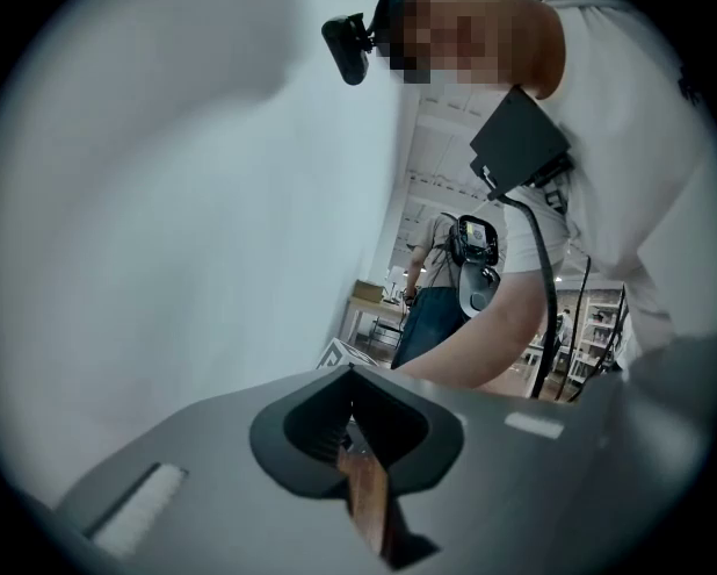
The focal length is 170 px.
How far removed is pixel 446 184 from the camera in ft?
7.545

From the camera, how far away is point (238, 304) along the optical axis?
20.9 centimetres

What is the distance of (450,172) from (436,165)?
0.229 m

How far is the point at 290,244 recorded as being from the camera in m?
0.298

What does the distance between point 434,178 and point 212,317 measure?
9.806 ft

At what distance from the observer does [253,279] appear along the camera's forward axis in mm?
228

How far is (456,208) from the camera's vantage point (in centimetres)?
240.7

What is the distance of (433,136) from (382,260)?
1.628m

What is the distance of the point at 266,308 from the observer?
0.914 ft

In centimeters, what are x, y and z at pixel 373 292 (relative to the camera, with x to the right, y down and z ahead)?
(9.1, 2.9, 109.8)

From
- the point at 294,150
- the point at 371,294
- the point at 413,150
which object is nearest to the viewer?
the point at 294,150

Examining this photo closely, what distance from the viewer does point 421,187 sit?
7.958ft

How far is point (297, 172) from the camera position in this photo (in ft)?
0.800

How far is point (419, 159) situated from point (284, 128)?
8.412 feet

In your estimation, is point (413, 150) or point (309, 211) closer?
point (309, 211)

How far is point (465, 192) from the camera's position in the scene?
231.2 cm

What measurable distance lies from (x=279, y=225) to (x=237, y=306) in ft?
0.440

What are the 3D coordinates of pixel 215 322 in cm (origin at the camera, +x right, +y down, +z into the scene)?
(-17.2, 4.3, 17.4)

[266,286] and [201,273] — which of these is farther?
[266,286]

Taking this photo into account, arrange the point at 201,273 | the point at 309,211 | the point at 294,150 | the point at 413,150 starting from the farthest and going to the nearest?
1. the point at 413,150
2. the point at 309,211
3. the point at 294,150
4. the point at 201,273

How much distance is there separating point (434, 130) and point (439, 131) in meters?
0.054

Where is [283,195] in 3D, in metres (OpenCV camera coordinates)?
(-0.113, -0.138, 0.234)
